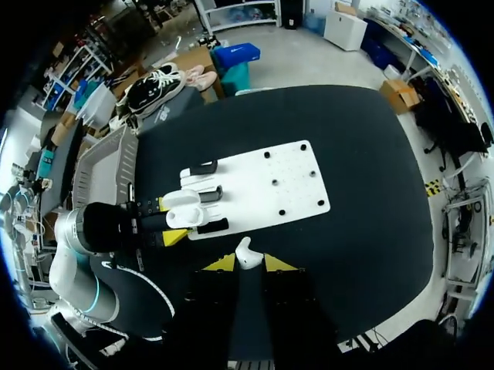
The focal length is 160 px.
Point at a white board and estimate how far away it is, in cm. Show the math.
Position in the image: (252, 202)
Edges: (244, 153), (261, 228)
Size in pixels = sqrt((261 - 244)^2 + (228 - 153)^2) = 77 px
Real size ≈ 15.8 cm
Distance = focal length * real size / size in pixels = 160 * 15.8 / 77 = 32.8 cm
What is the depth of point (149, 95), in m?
0.49
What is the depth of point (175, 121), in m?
0.40
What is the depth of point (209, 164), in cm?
32.5
